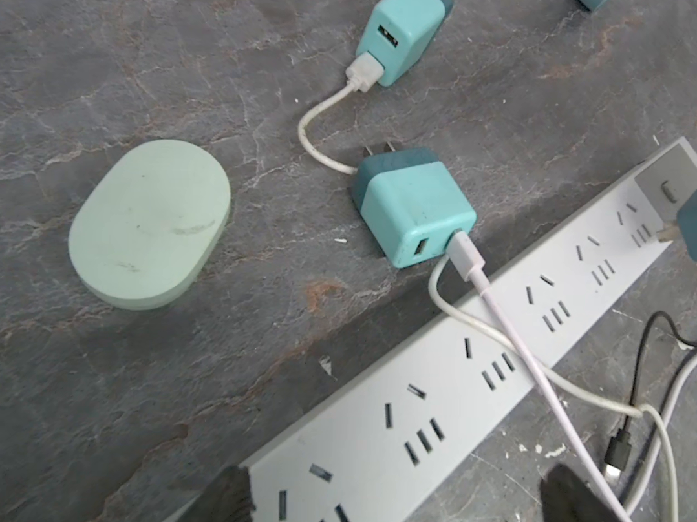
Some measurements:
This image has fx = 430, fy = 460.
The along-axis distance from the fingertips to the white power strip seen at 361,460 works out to 3.4 cm.
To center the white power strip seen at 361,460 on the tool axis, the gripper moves 1.1 cm left and 3.9 cm down.
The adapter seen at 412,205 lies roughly 11.0 cm from the fingertips.
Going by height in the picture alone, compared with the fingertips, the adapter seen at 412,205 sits higher.
